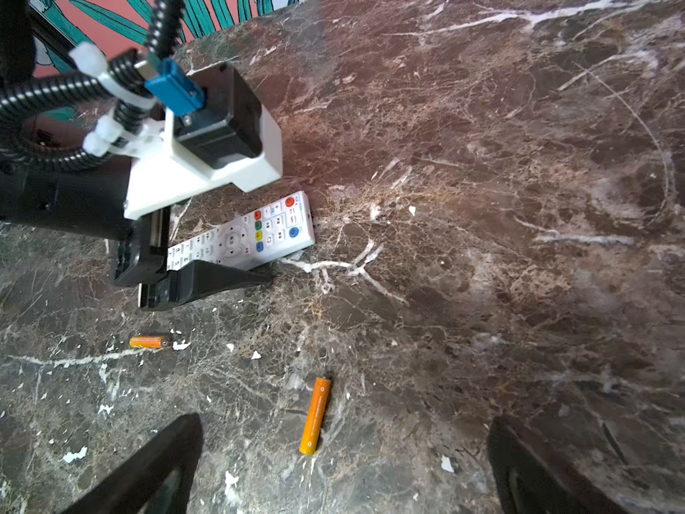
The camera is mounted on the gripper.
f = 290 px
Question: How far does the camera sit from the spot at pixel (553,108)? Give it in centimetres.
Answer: 21.6

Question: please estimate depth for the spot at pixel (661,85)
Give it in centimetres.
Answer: 19.4

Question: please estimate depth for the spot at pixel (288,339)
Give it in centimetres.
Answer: 22.4

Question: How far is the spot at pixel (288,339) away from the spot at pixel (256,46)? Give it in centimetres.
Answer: 40.4

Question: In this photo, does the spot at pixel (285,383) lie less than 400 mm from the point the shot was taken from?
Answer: Yes.

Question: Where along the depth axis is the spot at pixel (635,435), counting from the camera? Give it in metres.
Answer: 0.135

